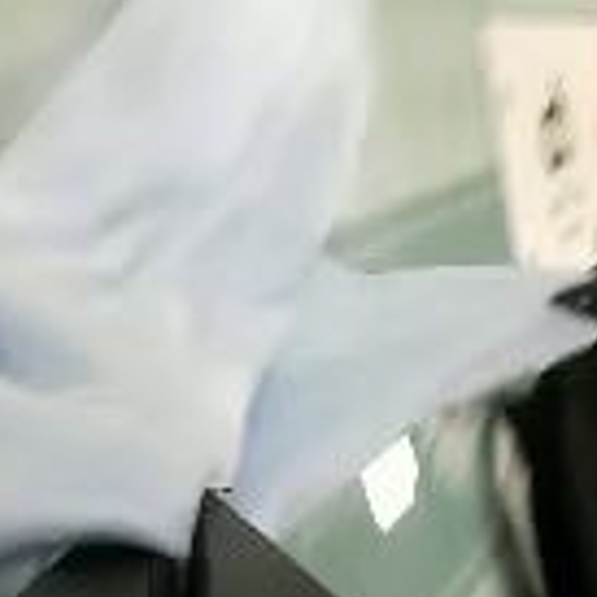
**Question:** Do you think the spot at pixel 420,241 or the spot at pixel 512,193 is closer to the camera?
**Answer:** The spot at pixel 420,241.

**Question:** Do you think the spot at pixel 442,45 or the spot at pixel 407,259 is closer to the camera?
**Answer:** The spot at pixel 407,259.

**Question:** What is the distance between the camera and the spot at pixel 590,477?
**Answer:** 82 centimetres.

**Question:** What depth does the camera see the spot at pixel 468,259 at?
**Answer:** 81 centimetres.

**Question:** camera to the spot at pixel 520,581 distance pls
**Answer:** 81 centimetres.

